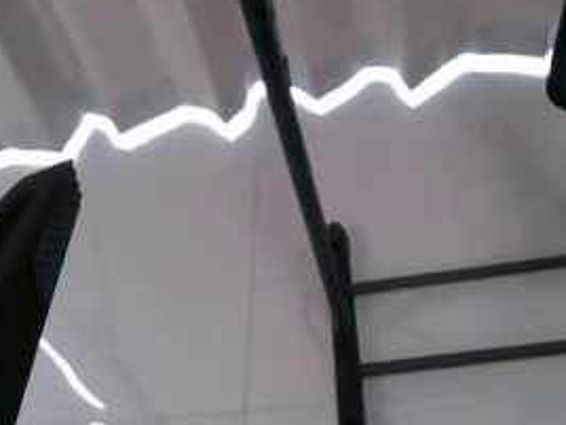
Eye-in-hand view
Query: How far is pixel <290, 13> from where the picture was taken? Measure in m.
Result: About 1.121 meters from the camera.
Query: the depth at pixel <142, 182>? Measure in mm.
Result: 1214 millimeters from the camera.
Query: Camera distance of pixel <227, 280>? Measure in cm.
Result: Approximately 107.5 centimeters.
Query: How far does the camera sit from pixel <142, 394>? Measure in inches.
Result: About 38.9 inches from the camera.
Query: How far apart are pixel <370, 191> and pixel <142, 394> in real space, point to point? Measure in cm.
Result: It comes to 47.7 centimeters.
